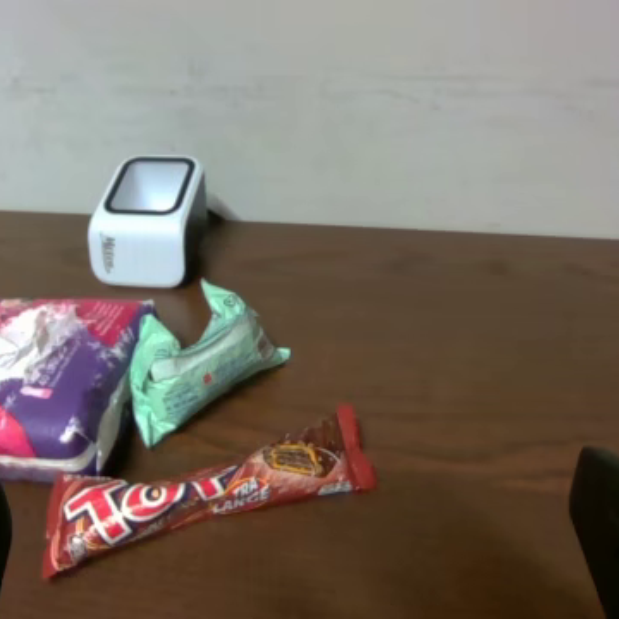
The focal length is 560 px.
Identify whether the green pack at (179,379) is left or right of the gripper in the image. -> left
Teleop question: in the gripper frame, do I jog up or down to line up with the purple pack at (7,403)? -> down
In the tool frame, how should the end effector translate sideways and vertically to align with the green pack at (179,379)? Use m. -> left 0.057 meters; down 0.103 meters
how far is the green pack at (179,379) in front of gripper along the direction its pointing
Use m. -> 0.208 meters
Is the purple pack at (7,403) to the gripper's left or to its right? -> left
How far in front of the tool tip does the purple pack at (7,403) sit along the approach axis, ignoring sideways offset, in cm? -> 16.8 centimeters
